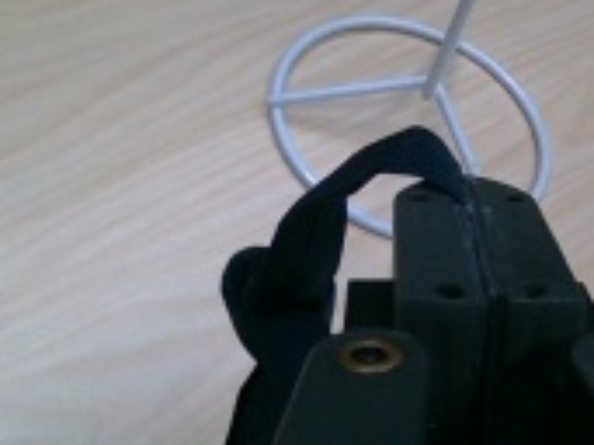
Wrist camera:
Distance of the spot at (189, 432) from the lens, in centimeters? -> Around 25.8 centimeters.
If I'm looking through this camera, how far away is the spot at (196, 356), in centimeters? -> Around 27.4 centimeters.
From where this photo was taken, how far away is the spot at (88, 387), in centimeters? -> Around 26.2 centimeters.
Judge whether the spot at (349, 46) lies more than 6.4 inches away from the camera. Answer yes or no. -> Yes.
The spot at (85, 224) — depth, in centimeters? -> Around 29.6 centimeters.
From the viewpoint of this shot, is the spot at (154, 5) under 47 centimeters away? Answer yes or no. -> Yes.
